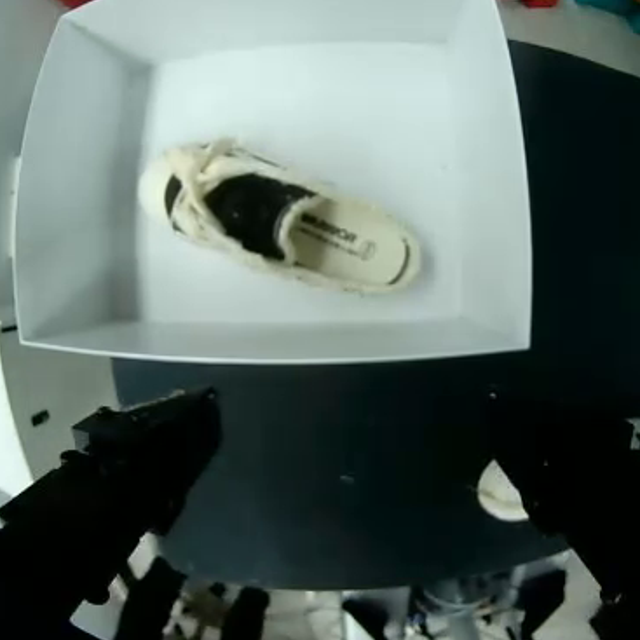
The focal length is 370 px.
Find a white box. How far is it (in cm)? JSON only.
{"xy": [353, 65], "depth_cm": 33.9}
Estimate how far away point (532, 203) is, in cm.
34.6
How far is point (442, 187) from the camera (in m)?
0.343
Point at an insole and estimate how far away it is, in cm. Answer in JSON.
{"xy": [342, 239], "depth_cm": 31.3}
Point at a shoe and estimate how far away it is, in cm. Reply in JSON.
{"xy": [232, 203], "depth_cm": 28.2}
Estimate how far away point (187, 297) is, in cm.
34.1
